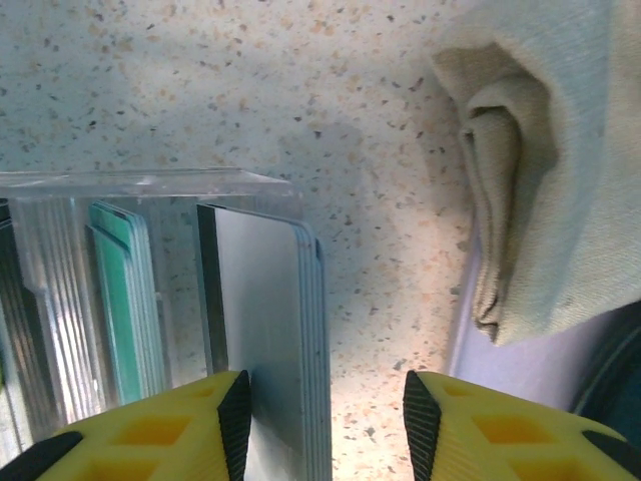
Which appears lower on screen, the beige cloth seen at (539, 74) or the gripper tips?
the gripper tips

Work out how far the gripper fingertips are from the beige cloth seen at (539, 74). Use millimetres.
83

